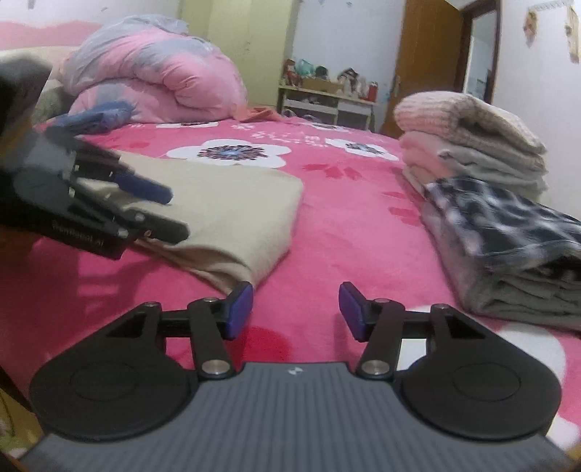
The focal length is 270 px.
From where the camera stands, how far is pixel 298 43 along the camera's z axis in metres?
2.225

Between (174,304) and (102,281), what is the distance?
65 millimetres

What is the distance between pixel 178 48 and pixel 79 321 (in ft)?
3.333

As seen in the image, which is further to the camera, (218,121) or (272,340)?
(218,121)

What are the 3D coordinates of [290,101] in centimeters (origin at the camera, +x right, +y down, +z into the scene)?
(-3.6, -107.1, 219.2)

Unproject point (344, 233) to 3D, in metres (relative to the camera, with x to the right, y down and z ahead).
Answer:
(0.054, 0.009, 0.291)

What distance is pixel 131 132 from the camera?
668 millimetres

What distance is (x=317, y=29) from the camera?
84.50 inches

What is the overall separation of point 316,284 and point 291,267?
1.08 inches

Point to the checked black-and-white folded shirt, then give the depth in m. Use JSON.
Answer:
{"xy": [508, 222], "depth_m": 0.204}

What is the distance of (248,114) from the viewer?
103.4 cm

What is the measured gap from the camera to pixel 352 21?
2.075 metres

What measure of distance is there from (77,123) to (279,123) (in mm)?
731

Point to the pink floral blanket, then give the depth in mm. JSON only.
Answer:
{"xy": [345, 232], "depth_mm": 291}

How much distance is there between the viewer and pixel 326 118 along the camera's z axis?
87.08 inches

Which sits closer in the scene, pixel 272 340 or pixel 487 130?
pixel 272 340

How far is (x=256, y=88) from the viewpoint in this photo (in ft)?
6.984

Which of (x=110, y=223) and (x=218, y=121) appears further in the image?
(x=218, y=121)

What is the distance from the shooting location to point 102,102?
2.440 feet
